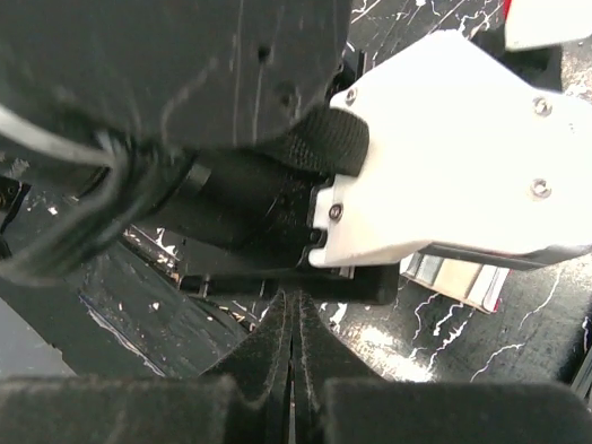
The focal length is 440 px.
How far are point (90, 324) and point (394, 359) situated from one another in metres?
0.262

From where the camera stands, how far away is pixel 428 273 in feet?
0.939

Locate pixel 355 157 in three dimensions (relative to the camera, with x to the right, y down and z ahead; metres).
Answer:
(0.017, -0.019, 0.130)

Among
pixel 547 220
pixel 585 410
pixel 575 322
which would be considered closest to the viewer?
pixel 585 410

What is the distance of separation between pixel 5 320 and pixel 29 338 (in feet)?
0.124

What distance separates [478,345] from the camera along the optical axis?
0.276m

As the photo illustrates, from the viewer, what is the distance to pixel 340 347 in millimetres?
95

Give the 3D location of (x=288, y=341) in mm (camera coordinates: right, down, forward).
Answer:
(-2, 27, 100)

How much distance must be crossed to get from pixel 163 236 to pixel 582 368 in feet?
1.008

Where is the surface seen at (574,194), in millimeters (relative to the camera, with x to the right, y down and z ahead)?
(67, -6, 105)

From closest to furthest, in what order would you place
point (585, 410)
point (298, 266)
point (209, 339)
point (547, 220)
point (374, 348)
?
point (585, 410) → point (547, 220) → point (298, 266) → point (374, 348) → point (209, 339)

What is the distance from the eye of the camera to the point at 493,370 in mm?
271

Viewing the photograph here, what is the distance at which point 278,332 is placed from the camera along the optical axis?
0.105m

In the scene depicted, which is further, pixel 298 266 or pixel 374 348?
pixel 374 348

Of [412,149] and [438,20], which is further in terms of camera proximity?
[438,20]

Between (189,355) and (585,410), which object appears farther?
(189,355)

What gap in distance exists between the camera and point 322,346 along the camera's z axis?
0.314ft

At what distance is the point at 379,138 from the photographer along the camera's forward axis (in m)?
0.130

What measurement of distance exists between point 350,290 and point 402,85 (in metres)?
0.067

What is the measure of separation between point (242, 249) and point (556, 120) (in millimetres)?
104

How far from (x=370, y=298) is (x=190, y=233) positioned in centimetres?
6.2

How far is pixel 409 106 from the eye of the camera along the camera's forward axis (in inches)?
4.94

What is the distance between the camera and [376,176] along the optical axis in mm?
127
